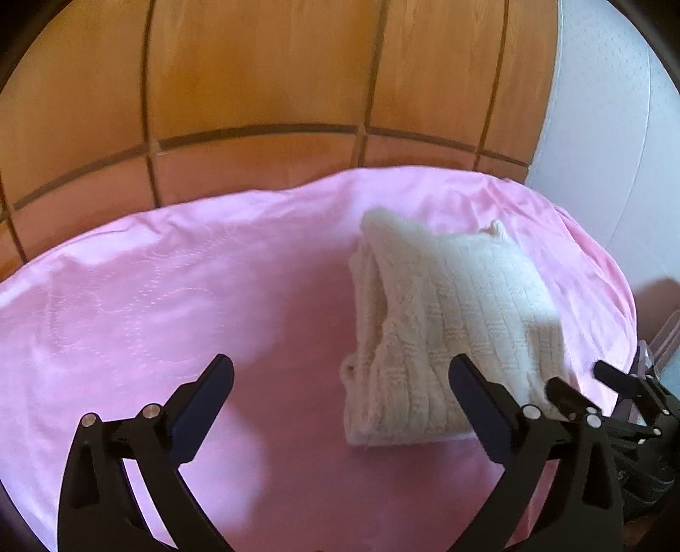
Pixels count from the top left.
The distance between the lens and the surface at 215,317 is 24.9 cm.
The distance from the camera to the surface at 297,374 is 22.3 cm.
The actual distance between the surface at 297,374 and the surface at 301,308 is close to 7.6 cm.
